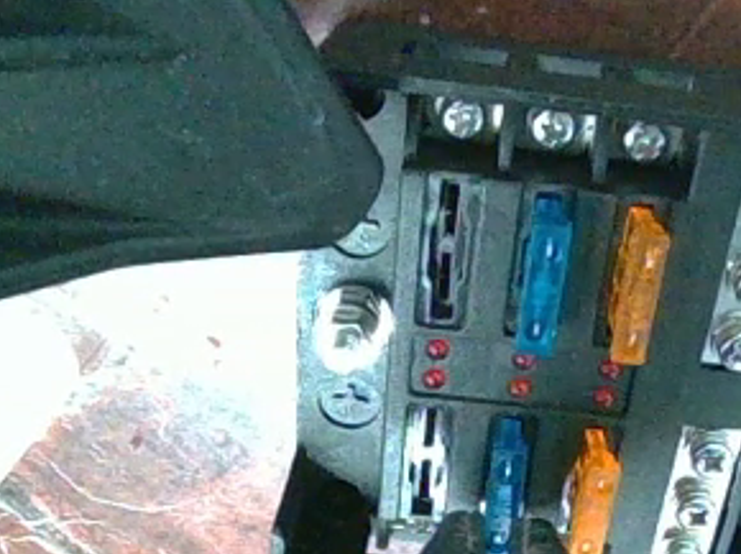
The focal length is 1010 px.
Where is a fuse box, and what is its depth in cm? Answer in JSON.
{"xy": [588, 317], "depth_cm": 13.8}
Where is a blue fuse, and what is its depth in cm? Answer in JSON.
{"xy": [548, 220], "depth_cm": 12.6}
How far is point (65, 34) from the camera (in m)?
0.080
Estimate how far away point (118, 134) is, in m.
0.089
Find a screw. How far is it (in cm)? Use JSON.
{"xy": [645, 144], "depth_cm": 12.8}
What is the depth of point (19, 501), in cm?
18.8
